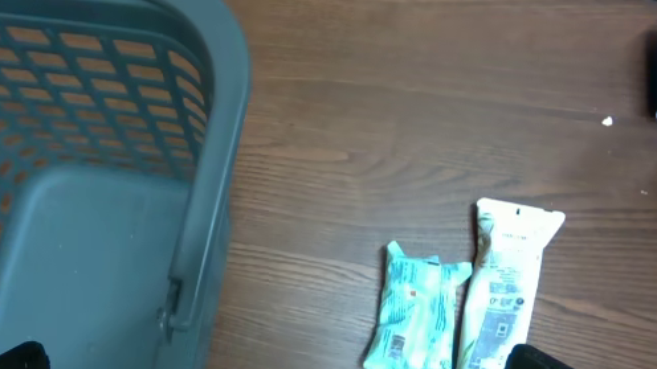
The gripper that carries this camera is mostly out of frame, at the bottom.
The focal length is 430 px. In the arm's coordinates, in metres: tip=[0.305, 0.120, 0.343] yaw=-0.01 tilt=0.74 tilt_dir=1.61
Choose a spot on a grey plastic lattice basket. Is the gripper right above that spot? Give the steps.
Grey plastic lattice basket: pixel (47, 90)
Where the gripper would land: (283, 345)
Gap right in the picture ~ -0.176 m
Gap up in the picture ~ 0.181 m
Picture right, in the arm's axes = (cos(yaw), sin(yaw)) = (cos(-0.01), sin(-0.01)) = (1.000, -0.010)
Picture up, in the arm's axes = (-sin(yaw), cos(yaw)) = (0.010, 1.000)
Move = gap right * picture right + gap up * picture up = -0.176 * (1.000, -0.010) + 0.181 * (0.010, 1.000) = (-0.174, 0.183) m
Goal = tip + move = (0.305, 0.120) + (-0.174, 0.183) = (0.131, 0.303) m
Length of the move = sqrt((-0.174)**2 + 0.183**2) = 0.253 m
Lined up (within 0.02 m)? 0.253 >= 0.02, so no
